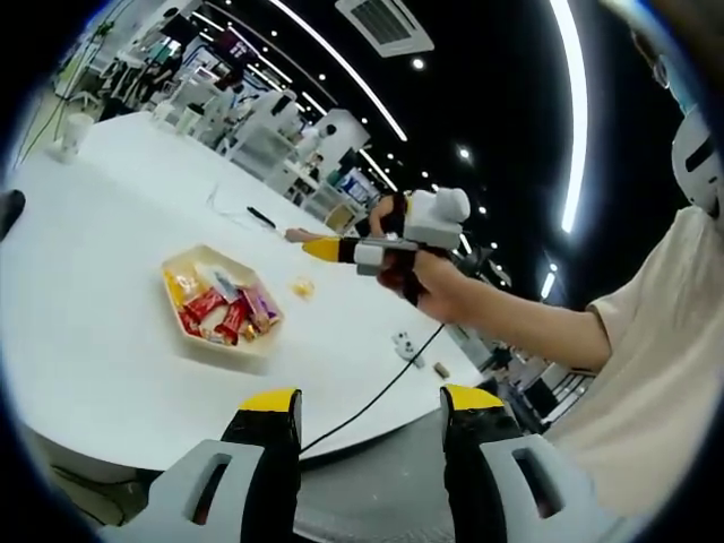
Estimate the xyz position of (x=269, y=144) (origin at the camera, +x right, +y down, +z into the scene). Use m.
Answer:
(-0.782, -1.079, 1.623)

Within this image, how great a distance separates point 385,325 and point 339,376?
0.446 m

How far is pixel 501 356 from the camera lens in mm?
4454

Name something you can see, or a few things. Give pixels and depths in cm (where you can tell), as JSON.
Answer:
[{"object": "white table", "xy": [91, 339]}, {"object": "cream hexagonal tray", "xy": [194, 335], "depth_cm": 22.2}]

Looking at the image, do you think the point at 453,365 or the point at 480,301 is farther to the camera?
the point at 453,365

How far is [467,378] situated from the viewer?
3.884ft

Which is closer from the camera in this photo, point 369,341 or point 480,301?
point 480,301

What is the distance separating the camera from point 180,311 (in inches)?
9.04

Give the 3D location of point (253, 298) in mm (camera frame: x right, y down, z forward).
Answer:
(-176, 33, 348)

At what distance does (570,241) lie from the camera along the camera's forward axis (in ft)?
8.682

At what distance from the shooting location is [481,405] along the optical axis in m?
0.079

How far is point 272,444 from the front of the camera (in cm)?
6.0

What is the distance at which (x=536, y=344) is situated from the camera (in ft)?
0.797

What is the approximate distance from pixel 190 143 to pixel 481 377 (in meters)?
2.197

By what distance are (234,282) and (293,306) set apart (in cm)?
14.8

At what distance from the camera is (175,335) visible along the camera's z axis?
21.7 centimetres

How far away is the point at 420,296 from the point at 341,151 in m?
5.558

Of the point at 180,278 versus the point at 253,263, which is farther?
the point at 253,263
